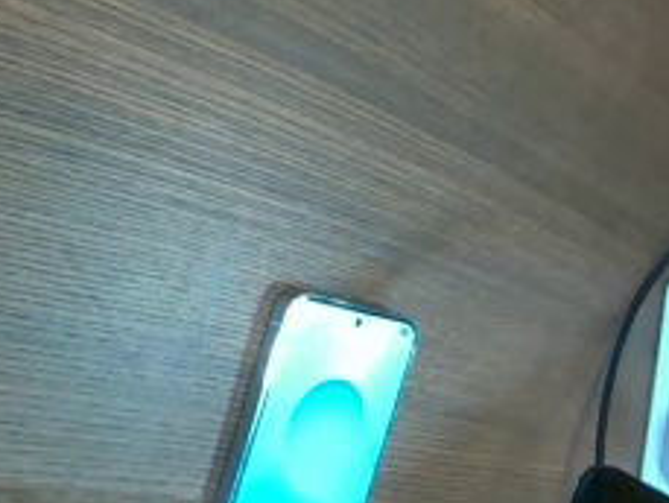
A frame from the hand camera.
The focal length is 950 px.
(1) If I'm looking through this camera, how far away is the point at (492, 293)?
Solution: 410 mm
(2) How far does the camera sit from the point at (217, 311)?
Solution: 302 mm
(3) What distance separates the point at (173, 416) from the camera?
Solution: 298 mm
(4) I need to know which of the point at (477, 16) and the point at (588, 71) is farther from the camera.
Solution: The point at (588, 71)
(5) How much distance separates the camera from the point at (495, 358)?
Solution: 422 mm
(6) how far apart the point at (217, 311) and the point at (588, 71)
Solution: 213 mm
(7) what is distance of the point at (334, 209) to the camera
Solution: 331 mm
